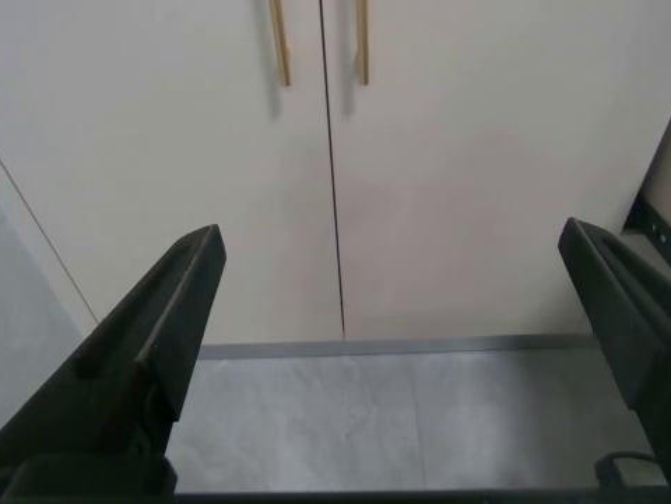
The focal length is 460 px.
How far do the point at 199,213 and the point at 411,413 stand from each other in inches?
19.95

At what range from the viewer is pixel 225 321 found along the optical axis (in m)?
0.77

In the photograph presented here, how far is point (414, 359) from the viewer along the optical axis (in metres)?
0.90

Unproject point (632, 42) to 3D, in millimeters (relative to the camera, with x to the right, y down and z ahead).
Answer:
(321, -226, 472)

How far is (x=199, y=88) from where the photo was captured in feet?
1.69

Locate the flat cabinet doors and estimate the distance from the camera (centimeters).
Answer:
(340, 165), 57.7 centimeters

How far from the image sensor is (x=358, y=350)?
90.6 centimetres

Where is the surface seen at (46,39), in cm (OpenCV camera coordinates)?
(-29.6, -21.8, 48.3)

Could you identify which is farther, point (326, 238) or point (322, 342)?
point (322, 342)

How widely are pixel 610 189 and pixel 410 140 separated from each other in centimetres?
28.7

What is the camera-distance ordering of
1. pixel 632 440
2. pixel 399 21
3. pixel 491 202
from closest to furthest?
1. pixel 399 21
2. pixel 491 202
3. pixel 632 440

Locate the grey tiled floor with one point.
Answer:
(376, 406)

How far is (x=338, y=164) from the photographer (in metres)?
0.58

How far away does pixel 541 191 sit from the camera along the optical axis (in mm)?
598

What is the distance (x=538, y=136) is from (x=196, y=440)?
724 mm

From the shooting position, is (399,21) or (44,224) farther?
(44,224)

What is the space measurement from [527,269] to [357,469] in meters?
0.43

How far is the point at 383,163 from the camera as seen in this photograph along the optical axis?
57.5 cm

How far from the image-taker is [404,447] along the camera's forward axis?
0.77 m
